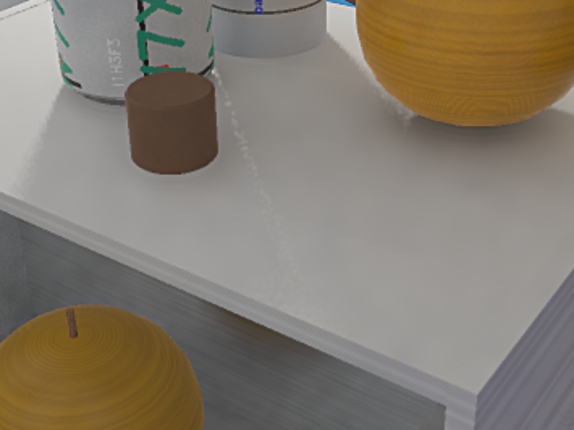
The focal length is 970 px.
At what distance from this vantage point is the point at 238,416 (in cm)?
38.2

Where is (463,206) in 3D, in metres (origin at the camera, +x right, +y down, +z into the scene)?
(0.047, -0.002, 0.262)

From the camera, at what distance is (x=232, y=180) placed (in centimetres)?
27.6

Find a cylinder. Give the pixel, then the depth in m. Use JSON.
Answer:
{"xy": [172, 122], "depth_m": 0.269}

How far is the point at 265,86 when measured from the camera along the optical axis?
1.081ft

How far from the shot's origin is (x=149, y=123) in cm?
27.0

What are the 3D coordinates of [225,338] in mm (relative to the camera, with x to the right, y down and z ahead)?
(-23, 46, 365)

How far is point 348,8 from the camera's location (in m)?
0.392

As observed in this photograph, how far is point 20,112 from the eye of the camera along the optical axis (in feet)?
1.036

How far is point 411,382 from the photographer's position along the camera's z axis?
211 millimetres

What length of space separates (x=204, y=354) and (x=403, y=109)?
12.9 centimetres

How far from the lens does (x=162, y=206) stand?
0.265 metres
